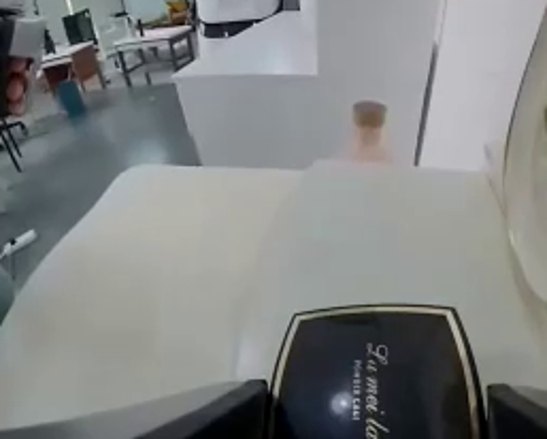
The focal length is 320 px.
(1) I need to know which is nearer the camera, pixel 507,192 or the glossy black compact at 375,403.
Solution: the glossy black compact at 375,403
